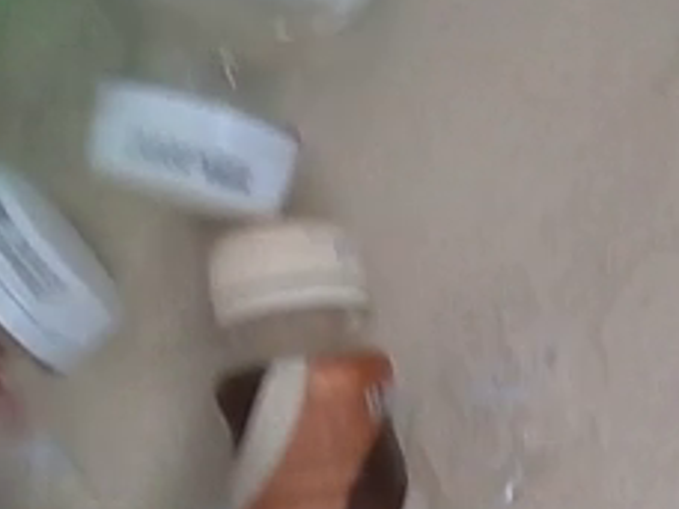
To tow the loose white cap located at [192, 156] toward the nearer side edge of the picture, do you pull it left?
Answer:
yes
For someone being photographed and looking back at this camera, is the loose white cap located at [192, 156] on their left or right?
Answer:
right
